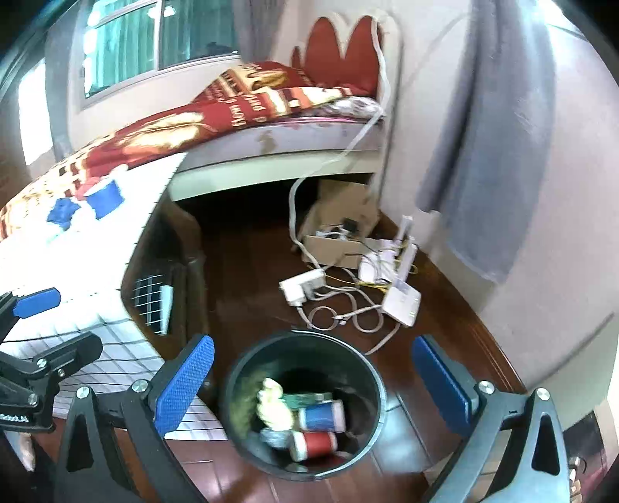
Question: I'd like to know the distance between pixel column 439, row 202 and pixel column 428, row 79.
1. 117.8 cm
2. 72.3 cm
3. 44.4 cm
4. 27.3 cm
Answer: 3

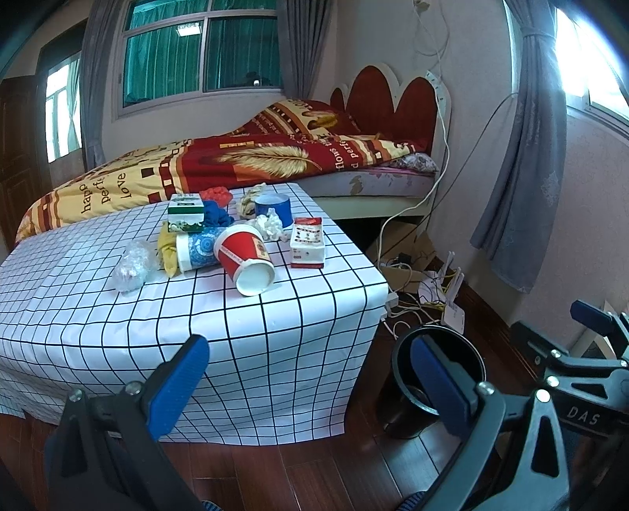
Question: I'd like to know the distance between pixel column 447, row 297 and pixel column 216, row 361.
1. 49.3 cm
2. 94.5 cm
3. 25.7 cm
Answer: 2

